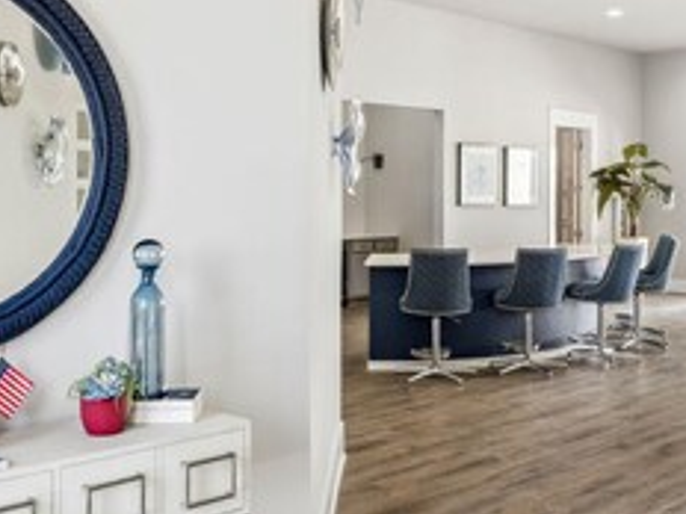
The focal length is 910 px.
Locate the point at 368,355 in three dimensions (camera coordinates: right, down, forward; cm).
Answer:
(23, 80, 748)

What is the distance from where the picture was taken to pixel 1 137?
7.73ft

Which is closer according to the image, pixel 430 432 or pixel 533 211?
pixel 430 432

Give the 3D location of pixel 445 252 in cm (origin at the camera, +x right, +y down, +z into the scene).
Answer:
(72, -4, 619)

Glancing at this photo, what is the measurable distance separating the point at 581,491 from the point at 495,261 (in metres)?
2.92

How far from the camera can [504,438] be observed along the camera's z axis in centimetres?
505

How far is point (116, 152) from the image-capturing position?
249 cm

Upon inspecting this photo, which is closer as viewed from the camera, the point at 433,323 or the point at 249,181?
the point at 249,181

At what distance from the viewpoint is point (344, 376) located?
674cm

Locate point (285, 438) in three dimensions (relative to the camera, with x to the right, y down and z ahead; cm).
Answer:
(-17, 56, 288)

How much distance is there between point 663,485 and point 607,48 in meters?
8.81

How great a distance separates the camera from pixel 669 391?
20.2ft

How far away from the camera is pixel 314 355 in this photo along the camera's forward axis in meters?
3.11

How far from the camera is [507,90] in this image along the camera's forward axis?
10472 millimetres

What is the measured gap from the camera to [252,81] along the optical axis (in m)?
2.76

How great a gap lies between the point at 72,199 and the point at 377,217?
8.97m

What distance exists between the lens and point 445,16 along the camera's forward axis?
31.8 ft

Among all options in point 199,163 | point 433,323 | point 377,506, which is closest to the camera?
point 199,163

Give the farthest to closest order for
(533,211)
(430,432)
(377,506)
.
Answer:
(533,211)
(430,432)
(377,506)

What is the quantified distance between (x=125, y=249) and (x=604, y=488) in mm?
2657

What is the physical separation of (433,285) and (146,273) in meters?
3.97

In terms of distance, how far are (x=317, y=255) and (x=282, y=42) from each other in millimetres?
813
